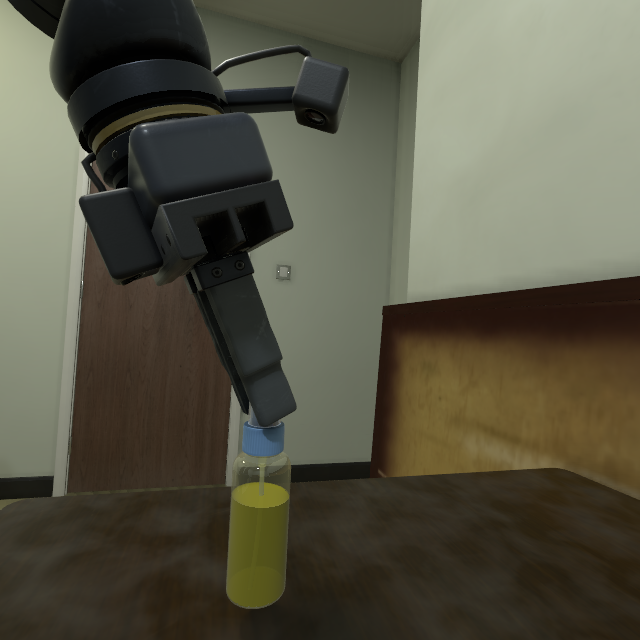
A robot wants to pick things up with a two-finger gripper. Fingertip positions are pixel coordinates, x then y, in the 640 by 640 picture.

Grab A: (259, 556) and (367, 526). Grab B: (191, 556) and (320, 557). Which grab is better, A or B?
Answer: B

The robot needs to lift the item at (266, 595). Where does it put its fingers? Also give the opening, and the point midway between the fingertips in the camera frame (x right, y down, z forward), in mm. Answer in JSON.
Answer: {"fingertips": [[206, 550], [307, 548]], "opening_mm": 54, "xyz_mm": [-34, 124, 194]}

